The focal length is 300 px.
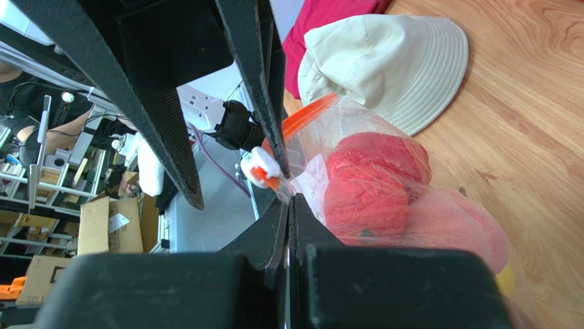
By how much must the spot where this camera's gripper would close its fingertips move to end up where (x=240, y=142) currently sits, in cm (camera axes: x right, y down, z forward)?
(-9.7, -5.9, 45.7)

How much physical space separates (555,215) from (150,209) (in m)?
1.305

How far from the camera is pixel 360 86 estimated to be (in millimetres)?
394

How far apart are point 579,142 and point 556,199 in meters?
0.059

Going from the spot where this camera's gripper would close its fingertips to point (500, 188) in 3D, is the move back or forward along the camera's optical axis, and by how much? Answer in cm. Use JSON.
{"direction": "forward", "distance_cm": 16.8}

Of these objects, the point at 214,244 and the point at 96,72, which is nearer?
the point at 96,72

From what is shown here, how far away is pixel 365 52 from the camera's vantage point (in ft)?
1.344

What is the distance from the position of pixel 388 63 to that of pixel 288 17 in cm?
47.9

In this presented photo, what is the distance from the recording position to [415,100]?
0.401 meters

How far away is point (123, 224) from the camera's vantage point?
1233 mm

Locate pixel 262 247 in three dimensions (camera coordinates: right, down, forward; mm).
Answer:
(-7, 23, 81)

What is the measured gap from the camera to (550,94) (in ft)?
1.029

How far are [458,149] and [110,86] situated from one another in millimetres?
376

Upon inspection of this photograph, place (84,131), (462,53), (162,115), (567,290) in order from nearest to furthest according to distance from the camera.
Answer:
(162,115), (567,290), (462,53), (84,131)

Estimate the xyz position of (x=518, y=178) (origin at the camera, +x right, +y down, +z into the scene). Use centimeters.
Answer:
(24.3, 1.7, 30.9)

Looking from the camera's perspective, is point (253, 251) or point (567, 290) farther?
point (567, 290)

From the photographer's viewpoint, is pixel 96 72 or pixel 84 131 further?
pixel 84 131

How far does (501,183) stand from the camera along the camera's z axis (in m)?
0.319

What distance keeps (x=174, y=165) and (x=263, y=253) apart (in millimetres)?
70

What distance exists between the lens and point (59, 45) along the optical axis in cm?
10.5

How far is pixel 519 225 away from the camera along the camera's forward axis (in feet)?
0.968

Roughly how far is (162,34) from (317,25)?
0.557 metres

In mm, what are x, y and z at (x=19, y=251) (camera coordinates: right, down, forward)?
(-3493, 1162, 3801)

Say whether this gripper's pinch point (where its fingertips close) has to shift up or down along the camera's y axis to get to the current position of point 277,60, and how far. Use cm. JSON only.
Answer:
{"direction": "up", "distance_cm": 7.4}

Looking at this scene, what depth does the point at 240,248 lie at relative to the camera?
0.079m

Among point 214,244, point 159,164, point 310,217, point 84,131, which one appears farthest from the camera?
point 159,164

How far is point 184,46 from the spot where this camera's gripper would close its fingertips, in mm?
94
